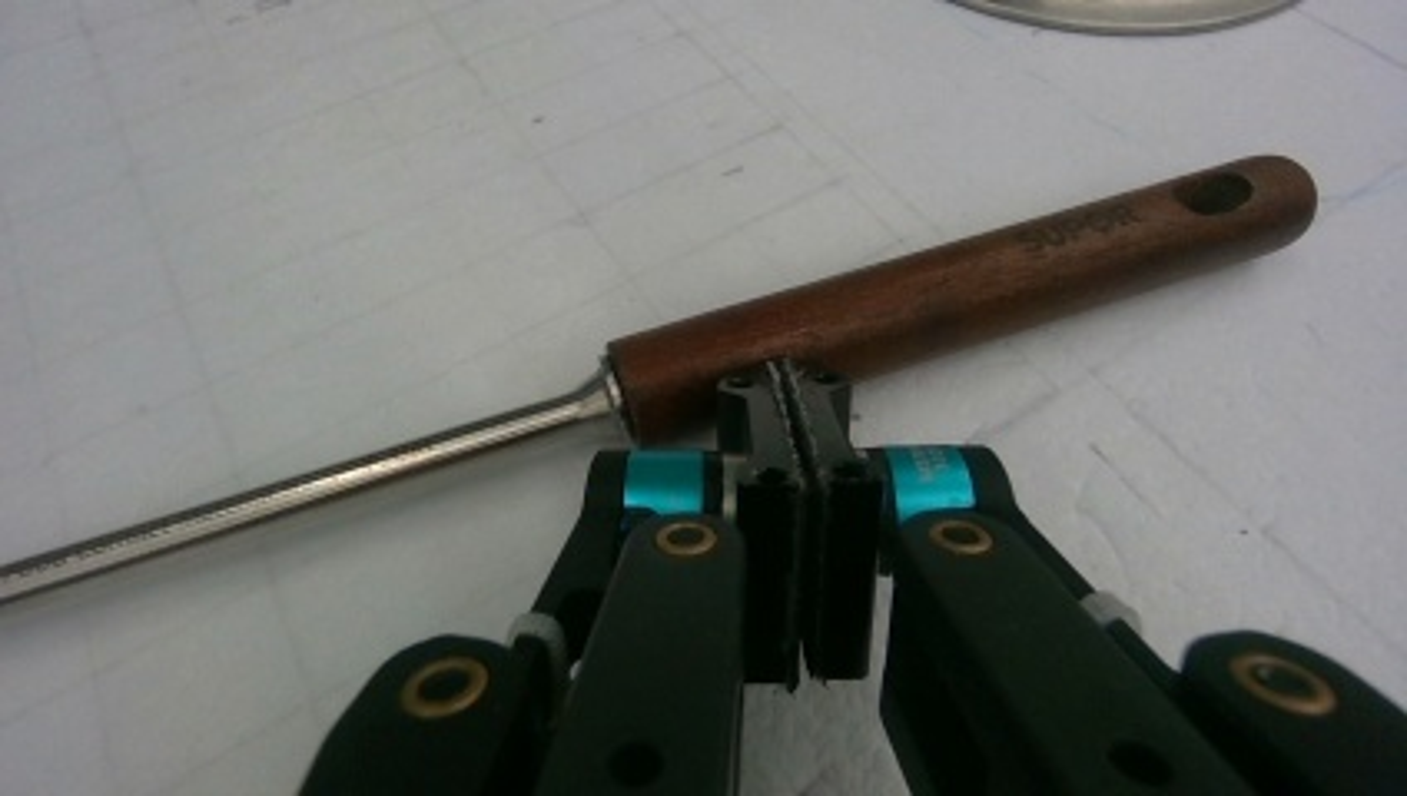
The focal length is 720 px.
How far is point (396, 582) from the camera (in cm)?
10.2
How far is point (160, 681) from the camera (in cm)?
9.6
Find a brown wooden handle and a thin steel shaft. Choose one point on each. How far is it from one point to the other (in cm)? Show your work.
Brown wooden handle: pixel (930, 303), depth: about 11.2 cm
Thin steel shaft: pixel (137, 542), depth: about 10.4 cm
Gap in the image plane: about 12.3 cm
Depth gap = 11.2 - 10.4 = 0.8 cm
Straight-line distance = sqrt(gap in the image plane^2 + depth gap^2) = sqrt(12.3^2 + 0.8^2) = 12.3 cm
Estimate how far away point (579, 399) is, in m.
0.111
